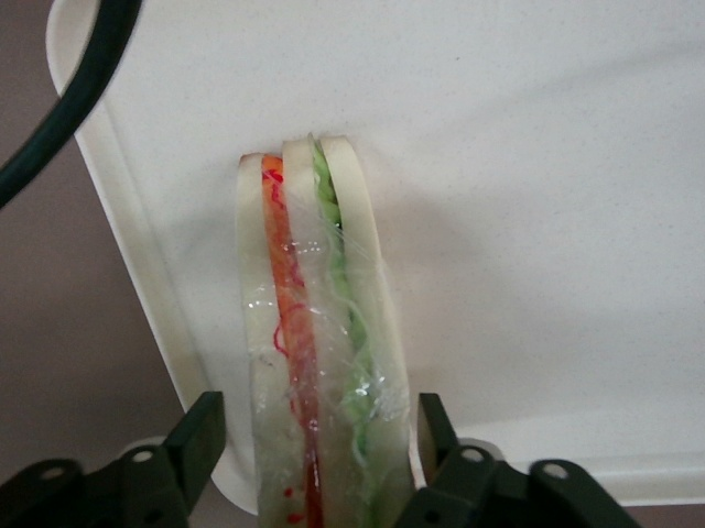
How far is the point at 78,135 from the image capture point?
178 mm

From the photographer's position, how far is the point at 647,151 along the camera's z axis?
6.22 inches

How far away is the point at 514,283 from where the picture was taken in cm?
18.1

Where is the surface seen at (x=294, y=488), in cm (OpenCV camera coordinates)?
(-2.0, 7.1, 13.8)

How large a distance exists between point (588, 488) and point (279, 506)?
92 millimetres

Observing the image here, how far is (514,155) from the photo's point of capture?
0.541ft

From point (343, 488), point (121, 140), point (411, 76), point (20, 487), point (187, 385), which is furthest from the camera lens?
point (187, 385)

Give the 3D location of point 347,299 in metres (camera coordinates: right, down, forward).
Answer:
(-0.003, 0.010, 0.141)

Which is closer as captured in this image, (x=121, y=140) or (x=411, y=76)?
(x=411, y=76)

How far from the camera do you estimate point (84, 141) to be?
7.07 inches

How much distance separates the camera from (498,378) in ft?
0.65

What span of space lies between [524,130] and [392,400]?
11.1 cm

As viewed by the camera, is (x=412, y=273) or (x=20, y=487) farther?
(x=412, y=273)

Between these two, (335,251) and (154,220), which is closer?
(335,251)

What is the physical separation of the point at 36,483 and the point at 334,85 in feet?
0.50

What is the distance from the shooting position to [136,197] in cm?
19.2

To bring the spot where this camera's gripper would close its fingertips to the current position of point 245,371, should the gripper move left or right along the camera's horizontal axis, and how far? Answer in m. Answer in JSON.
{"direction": "left", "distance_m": 0.043}

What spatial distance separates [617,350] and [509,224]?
0.07 meters

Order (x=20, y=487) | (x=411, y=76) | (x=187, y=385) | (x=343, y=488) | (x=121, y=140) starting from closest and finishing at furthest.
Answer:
1. (x=20, y=487)
2. (x=343, y=488)
3. (x=411, y=76)
4. (x=121, y=140)
5. (x=187, y=385)

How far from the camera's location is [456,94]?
0.527ft

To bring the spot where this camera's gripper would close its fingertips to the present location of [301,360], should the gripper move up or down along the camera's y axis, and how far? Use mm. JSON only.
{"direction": "up", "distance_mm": 23}

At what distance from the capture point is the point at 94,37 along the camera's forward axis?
107 mm

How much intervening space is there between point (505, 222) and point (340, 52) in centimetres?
9.3

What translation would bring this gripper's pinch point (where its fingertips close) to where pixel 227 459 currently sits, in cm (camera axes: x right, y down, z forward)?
(-5.8, 5.2, 7.1)

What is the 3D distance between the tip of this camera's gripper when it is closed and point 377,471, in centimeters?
3.6

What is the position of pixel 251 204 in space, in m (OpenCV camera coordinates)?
(-0.036, -0.023, 0.148)

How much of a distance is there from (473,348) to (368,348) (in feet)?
0.24
